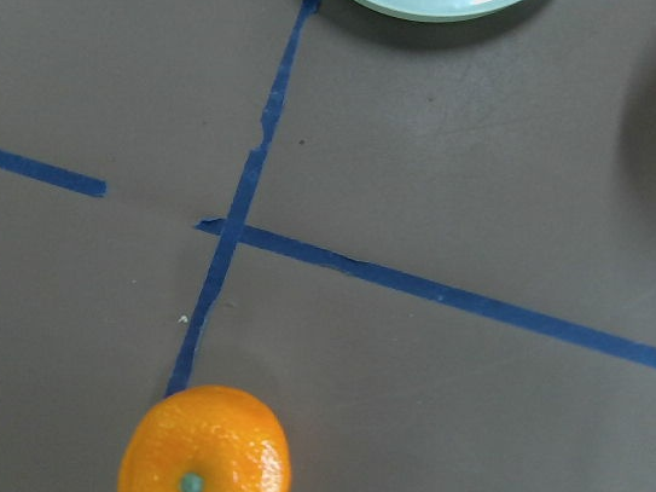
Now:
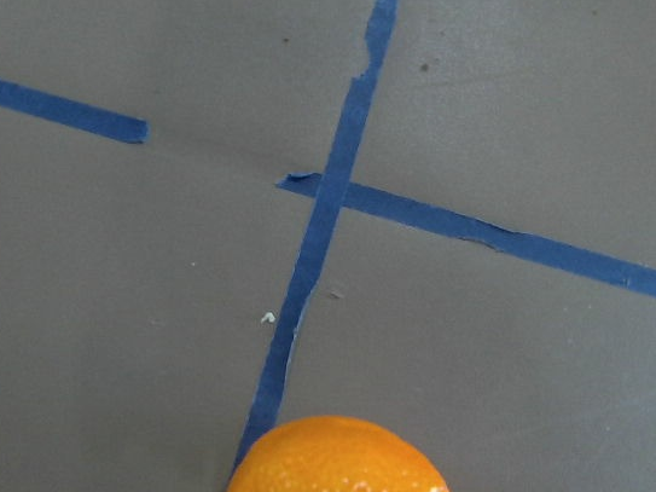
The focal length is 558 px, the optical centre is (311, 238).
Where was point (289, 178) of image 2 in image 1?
[202, 221]
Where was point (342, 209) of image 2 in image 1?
[238, 244]
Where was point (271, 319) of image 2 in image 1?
[185, 320]
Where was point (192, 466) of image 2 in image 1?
[127, 418]
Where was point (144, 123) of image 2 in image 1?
[104, 183]
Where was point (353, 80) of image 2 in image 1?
[250, 151]
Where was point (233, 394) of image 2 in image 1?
[157, 371]
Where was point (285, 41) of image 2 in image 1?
[204, 124]
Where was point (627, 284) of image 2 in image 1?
[440, 300]
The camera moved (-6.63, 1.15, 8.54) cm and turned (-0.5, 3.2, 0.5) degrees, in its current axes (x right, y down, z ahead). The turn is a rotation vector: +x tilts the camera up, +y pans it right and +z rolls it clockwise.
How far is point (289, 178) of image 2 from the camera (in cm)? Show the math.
Same point in image 1: (202, 221)
Lens distortion: small
With the camera's turn undone = (202, 221) rotated by (0.5, -3.2, -0.5) degrees = (169, 217)
Parallax in x = 169 - 289 = -120 px
Pixels from centre = 169 - 311 = -142 px
Depth = (focal length * move right - pixels from centre * move ahead) / parallax = (558 * (-6.63) - (-142) * 8.54) / (-120) = (-3699.54 - (-1212.68)) / (-120) = -2486.86 / (-120) = 20.7 cm
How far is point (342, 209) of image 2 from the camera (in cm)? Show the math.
Same point in image 1: (238, 244)
Lens distortion: small
With the camera's turn undone = (238, 244) rotated by (0.5, -3.2, -0.5) degrees = (206, 240)
Parallax in x = 206 - 342 = -136 px
Pixels from centre = 206 - 311 = -105 px
Depth = (focal length * move right - pixels from centre * move ahead) / parallax = (558 * (-6.63) - (-105) * 8.54) / (-136) = (-3699.54 - (-896.7)) / (-136) = -2802.84 / (-136) = 20.6 cm
